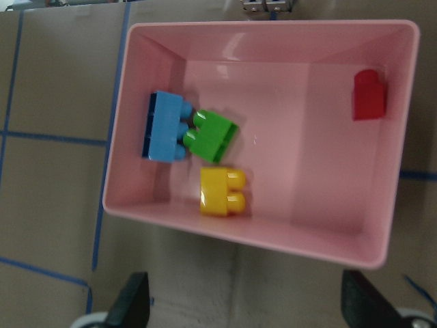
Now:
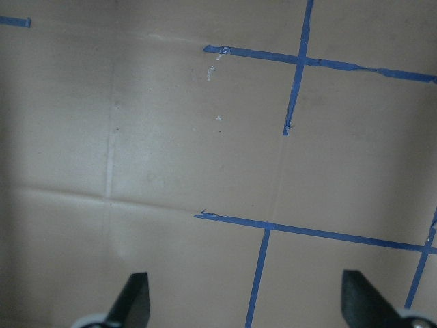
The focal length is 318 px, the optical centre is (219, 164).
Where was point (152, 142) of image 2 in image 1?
out of view
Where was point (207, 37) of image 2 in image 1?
out of view
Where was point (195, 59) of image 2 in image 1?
out of view
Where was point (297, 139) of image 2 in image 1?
out of view
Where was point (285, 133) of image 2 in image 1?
out of view
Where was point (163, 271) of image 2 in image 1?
out of view
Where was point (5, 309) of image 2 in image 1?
out of view
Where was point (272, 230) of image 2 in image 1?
out of view
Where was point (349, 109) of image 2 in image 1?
out of view
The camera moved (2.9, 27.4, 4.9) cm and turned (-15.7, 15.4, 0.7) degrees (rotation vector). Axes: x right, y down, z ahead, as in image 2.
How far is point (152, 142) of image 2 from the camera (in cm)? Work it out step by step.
Same point in image 1: out of view, so can't triangulate
Estimated depth ~ 45.9 cm
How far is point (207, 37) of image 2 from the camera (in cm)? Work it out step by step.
Same point in image 1: out of view, so can't triangulate
Estimated depth ~ 42.3 cm
